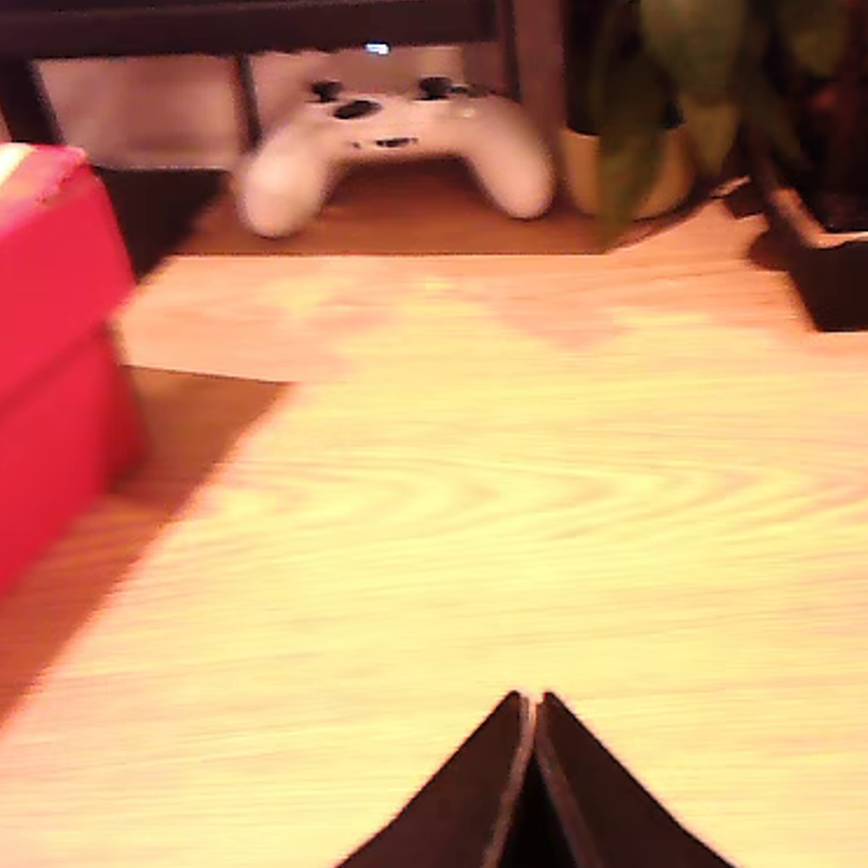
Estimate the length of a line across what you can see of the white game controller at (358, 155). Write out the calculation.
Actual size ≈ 15.4 cm
Endpoints: (240, 164), (541, 142)
Size in pixels = √((541 − 240)² + (164 − 142)²) = 302 px
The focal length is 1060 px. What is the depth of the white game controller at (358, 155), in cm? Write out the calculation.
Distance = focal length × actual size / size in pixels = 1060 × 15.4 / 302 = 54.1 cm
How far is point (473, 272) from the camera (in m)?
0.500
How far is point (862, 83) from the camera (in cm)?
44.3
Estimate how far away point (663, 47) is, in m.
0.393
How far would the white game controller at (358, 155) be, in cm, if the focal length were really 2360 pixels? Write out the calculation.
Distance = focal length × actual size / size in pixels = 2360 × 15.4 / 302 = 120.3 cm
